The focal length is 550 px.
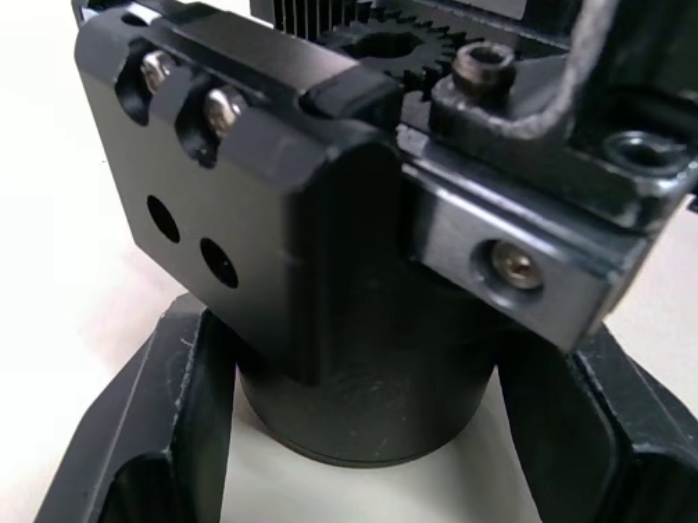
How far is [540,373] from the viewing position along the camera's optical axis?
76 mm

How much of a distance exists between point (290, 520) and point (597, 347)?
0.052 metres

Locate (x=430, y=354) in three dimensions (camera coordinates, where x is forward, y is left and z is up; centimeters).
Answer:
(7.1, -1.0, -1.2)

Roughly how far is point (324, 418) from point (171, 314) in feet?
0.085

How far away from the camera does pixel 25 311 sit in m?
0.106

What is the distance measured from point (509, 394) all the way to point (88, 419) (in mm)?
58

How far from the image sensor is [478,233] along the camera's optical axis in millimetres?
54

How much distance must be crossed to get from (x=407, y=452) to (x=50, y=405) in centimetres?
6.2

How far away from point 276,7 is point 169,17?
0.63 inches

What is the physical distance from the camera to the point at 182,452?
0.059 m

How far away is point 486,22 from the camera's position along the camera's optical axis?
0.068 metres

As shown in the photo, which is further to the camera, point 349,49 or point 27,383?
point 27,383

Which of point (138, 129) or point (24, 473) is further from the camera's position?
point (24, 473)

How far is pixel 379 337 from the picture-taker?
0.064m

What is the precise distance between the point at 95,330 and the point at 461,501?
0.073 m

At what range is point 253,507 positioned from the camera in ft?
0.283

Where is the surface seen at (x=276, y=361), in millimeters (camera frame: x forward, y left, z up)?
(63, 8, -11)

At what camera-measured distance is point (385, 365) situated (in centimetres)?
7.0

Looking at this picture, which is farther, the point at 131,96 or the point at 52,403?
the point at 52,403

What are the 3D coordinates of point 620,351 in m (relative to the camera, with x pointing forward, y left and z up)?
(0.070, -0.034, -0.011)

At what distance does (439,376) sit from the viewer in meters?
0.076
